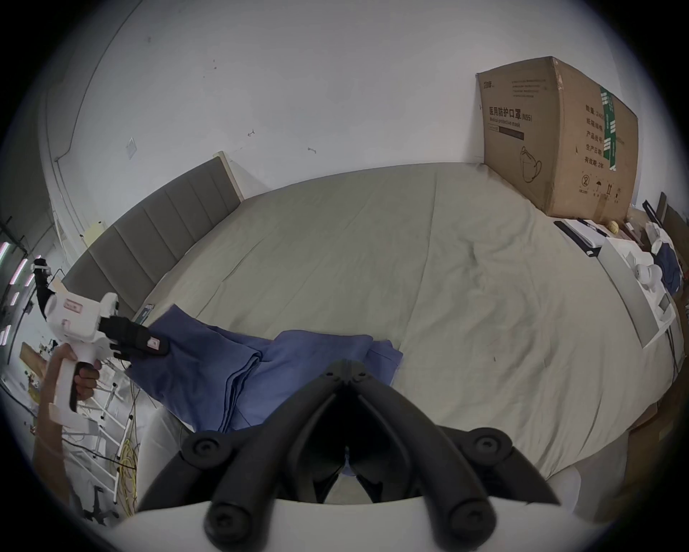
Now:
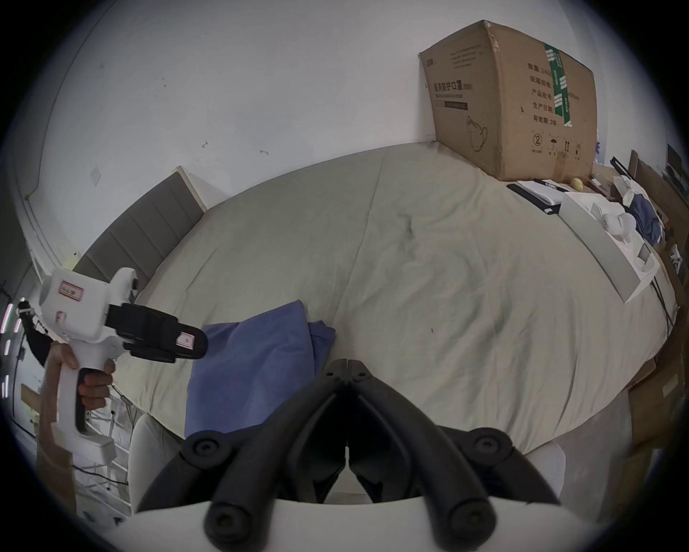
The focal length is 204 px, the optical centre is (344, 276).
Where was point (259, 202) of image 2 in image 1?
[306, 201]
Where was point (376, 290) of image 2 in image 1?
[444, 314]
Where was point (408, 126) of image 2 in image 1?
[459, 145]
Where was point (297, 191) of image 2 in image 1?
[348, 195]
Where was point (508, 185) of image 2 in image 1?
[555, 222]
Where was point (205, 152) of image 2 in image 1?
[250, 141]
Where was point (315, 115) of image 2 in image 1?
[369, 121]
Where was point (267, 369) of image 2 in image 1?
hidden
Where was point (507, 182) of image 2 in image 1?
[554, 218]
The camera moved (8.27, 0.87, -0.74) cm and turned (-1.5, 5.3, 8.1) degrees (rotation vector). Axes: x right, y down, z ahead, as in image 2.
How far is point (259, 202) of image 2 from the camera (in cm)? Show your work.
In image 1: (306, 201)
Lens distortion: too large to triangulate
Estimated depth ≈ 77.1 cm
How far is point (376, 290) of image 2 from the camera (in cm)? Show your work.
In image 1: (444, 314)
Lens distortion: too large to triangulate
Estimated depth ≈ 30.5 cm
